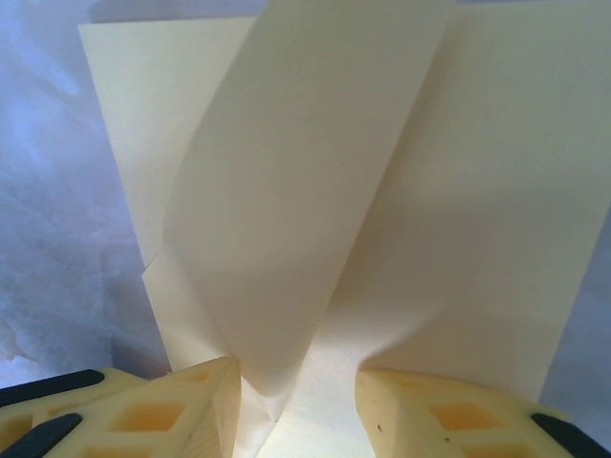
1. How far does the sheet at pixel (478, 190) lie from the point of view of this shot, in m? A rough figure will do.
0.06 metres.
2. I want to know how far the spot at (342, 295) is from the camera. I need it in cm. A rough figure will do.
8 centimetres.
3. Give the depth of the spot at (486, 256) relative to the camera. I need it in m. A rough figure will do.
0.06 metres.
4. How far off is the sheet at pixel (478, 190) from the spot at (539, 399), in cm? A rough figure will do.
4 centimetres.
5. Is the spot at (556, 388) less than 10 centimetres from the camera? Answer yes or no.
Yes.
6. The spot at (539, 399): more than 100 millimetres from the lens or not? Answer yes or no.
No.
